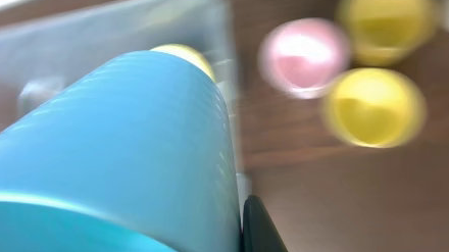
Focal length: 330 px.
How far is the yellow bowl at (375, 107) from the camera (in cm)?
31.3
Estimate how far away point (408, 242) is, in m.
0.345
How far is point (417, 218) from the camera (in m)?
0.347
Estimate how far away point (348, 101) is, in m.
0.330
